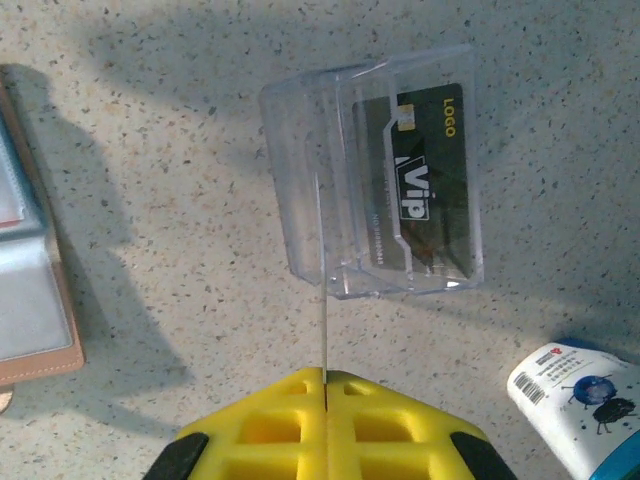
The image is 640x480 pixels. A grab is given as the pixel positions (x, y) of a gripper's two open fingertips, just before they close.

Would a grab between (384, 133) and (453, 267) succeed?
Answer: No

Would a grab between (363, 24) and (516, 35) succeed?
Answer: No

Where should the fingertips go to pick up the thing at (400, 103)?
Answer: [[343, 201], [493, 207]]

